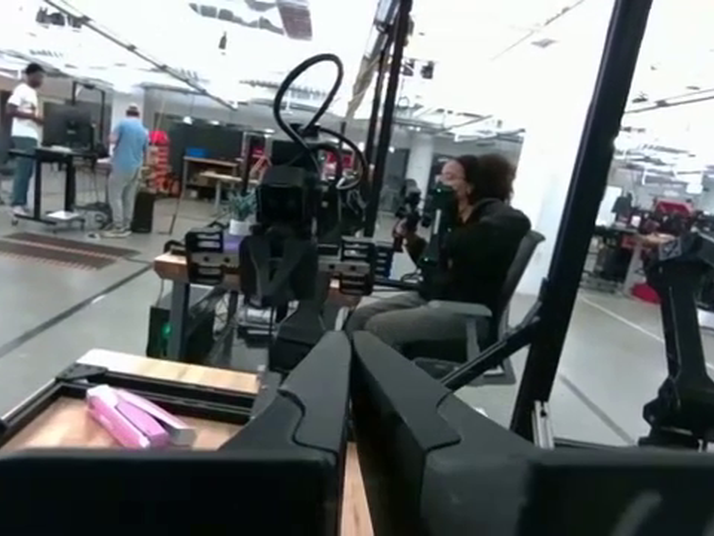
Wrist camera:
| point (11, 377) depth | 2.34 meters |
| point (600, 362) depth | 4.12 meters |
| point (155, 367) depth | 0.85 meters |
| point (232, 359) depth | 2.64 meters |
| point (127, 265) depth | 4.66 meters |
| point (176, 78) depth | 5.14 meters |
